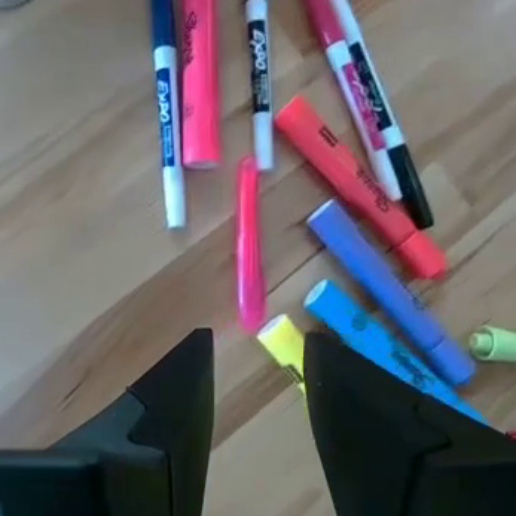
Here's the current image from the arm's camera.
what's the forward distance to the purple marker at (330, 223) from the fingertips along the gripper's axis
Roughly 141 mm.
Must the jaws be moved left so they line up with the purple marker at (330, 223)?
No.
